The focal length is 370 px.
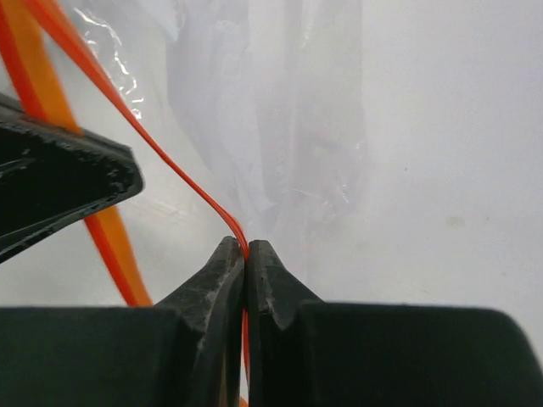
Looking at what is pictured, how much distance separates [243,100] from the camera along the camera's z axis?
0.387 meters

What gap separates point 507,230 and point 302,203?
222 millimetres

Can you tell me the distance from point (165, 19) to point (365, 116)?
0.794 ft

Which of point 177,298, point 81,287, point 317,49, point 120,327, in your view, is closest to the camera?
point 120,327

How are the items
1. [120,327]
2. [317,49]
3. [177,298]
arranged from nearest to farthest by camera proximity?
[120,327] → [177,298] → [317,49]

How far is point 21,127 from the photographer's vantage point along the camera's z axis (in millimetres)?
98

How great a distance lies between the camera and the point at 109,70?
373 mm

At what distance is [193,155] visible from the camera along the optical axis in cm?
36.9

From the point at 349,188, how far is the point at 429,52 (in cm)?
19.4

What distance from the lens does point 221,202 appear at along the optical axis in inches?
14.31

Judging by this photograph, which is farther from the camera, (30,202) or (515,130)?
(515,130)

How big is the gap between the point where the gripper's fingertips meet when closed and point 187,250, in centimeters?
21.5

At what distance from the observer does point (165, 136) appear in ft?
1.211

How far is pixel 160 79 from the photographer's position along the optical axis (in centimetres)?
37.9

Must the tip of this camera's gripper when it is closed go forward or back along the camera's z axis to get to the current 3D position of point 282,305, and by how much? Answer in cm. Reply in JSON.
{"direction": "back", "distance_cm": 6.6}

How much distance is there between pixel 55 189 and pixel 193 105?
28.7 cm

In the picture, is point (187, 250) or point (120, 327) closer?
point (120, 327)

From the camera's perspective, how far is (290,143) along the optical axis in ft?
1.263

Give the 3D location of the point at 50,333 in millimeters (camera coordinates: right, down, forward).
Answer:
(-20, 12, 33)

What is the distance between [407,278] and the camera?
14.75 inches

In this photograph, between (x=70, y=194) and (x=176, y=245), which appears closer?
(x=70, y=194)

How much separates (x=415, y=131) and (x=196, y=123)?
0.237 metres

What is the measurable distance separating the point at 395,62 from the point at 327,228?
0.685 feet

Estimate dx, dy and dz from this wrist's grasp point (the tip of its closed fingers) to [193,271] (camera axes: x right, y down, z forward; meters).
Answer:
(-0.064, 0.048, 0.198)

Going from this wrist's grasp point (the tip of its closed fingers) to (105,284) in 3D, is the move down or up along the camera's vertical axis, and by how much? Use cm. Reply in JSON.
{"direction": "down", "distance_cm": 5.8}

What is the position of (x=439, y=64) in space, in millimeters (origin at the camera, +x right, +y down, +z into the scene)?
(192, -160, 427)

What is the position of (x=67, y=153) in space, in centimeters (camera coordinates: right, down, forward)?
(-6.2, -1.5, 10.8)
